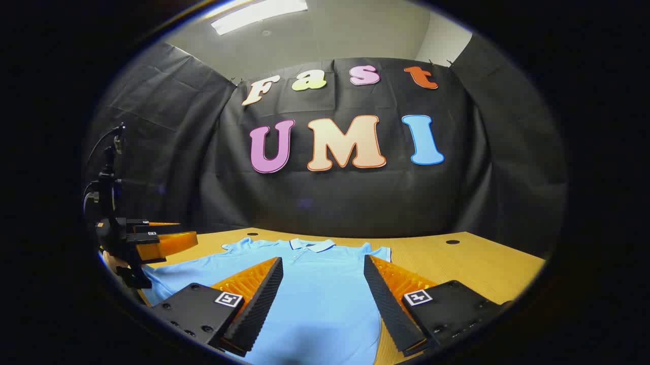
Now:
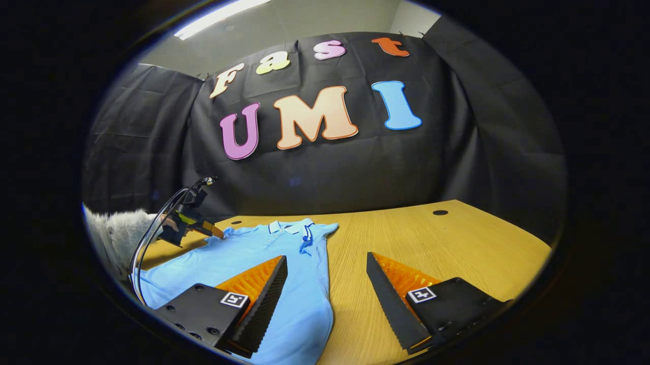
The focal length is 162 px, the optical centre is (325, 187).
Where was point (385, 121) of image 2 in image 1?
[411, 156]
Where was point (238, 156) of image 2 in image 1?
[265, 170]
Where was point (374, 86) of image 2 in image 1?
[404, 119]
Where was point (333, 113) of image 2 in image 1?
[365, 142]
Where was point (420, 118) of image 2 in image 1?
[443, 154]
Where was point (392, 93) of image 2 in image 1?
[420, 128]
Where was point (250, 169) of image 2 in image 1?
[274, 184]
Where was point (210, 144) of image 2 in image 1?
[236, 152]
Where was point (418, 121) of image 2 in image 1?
[441, 158]
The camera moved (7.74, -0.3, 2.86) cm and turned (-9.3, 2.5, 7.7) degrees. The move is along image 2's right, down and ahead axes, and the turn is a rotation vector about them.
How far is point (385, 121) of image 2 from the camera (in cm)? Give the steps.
Same point in image 1: (411, 156)
Lens distortion: too large to triangulate
Depth ≈ 57.9 cm
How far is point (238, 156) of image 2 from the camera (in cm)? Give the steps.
Same point in image 1: (265, 170)
Lens distortion: too large to triangulate
Depth ≈ 72.6 cm
